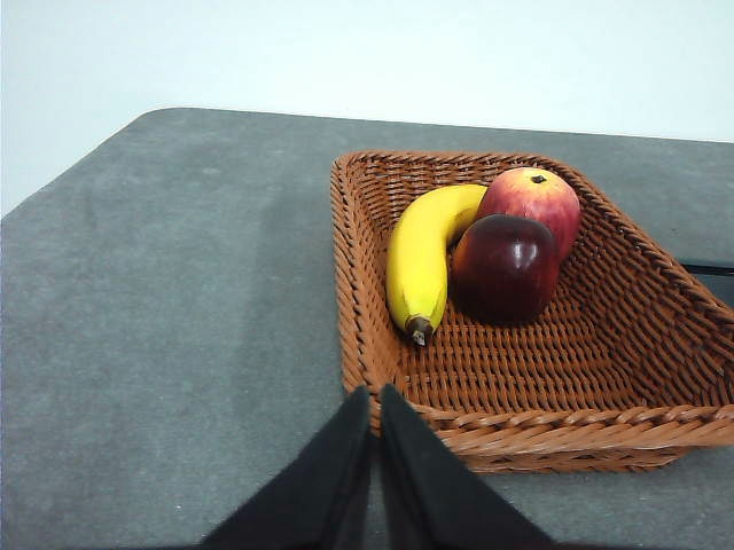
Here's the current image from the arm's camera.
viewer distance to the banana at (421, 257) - 312 mm
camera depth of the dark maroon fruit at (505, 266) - 298 mm
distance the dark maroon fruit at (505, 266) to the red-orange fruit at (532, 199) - 66 mm
